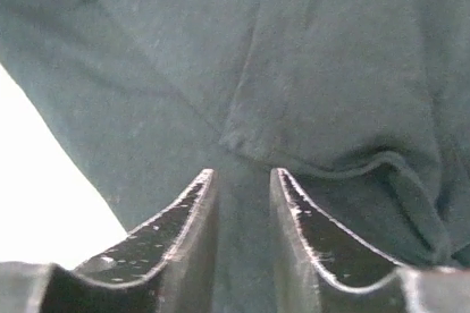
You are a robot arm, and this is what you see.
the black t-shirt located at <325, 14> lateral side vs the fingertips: right
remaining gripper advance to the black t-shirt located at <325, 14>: 3.3 inches
